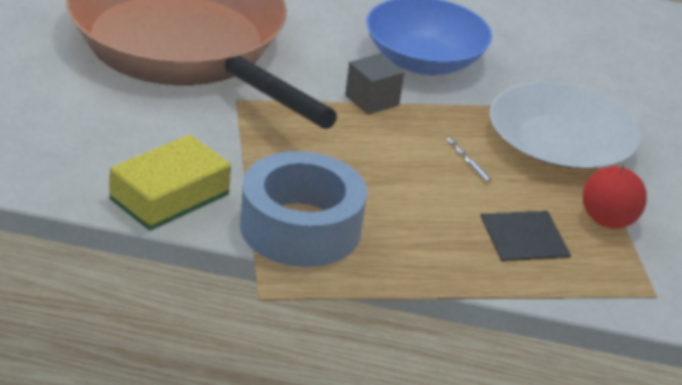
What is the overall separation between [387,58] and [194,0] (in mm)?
271

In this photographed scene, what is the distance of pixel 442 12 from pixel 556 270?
0.43 metres

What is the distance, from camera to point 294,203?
136.3cm

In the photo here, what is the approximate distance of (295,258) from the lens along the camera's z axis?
128.2 cm

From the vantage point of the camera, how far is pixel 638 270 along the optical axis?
1.33 m

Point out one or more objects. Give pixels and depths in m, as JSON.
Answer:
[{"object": "tile", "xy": [525, 236], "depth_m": 1.353}, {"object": "cube", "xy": [374, 83], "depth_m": 1.480}, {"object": "pan", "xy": [186, 24], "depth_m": 1.609}]

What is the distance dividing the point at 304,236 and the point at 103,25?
0.45 m

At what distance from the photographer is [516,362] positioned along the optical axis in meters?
2.58

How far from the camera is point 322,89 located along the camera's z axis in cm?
153.6

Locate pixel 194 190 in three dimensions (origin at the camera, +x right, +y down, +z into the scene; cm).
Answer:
(-13.6, -0.2, 132.4)

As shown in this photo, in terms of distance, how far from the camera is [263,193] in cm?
129.1

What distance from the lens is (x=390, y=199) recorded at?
4.544ft

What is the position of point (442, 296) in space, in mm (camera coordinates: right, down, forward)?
(91, 94, 1274)

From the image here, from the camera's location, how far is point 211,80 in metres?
1.52
